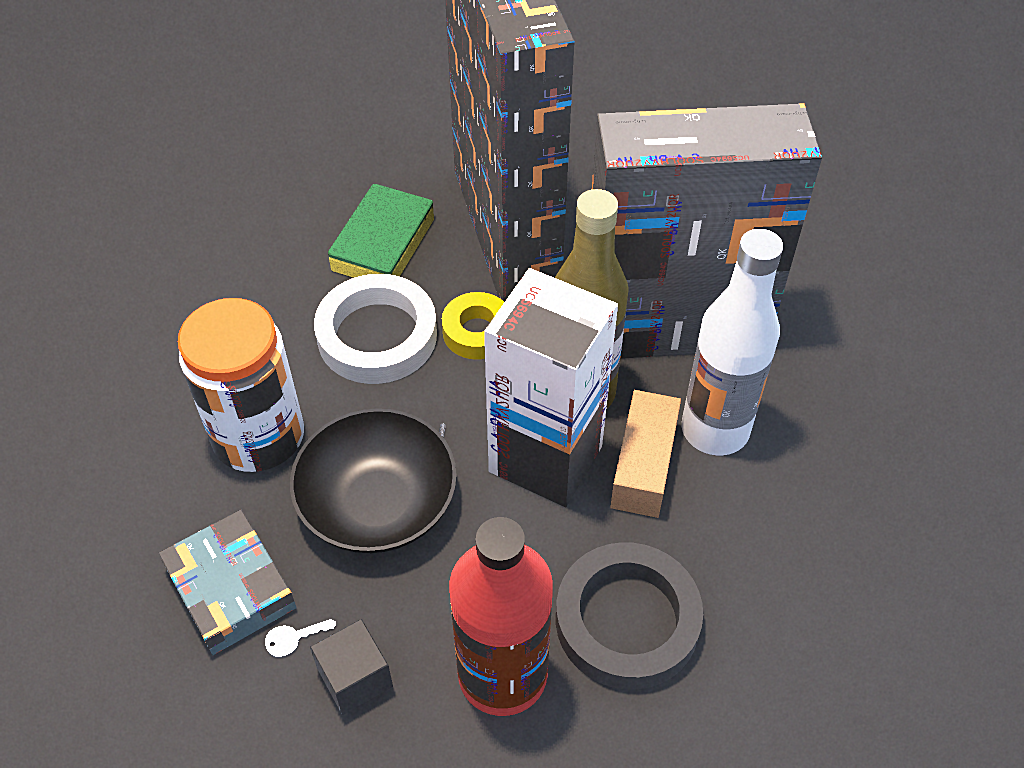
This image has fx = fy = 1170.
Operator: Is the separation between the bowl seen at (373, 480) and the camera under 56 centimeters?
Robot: no
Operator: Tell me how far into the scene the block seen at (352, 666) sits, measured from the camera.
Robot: 84.0 centimeters
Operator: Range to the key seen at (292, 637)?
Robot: 89.5 centimeters
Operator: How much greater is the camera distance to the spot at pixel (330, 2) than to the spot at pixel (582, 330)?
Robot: 53.6 centimeters
